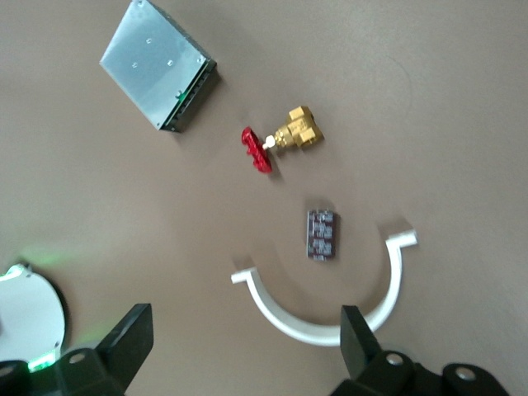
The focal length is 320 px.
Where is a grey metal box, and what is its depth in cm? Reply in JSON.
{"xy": [159, 63], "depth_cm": 35.9}
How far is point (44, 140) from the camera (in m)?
0.508
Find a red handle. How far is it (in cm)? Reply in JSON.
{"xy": [256, 151], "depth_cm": 31.4}
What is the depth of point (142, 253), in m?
0.446
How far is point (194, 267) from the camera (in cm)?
41.2
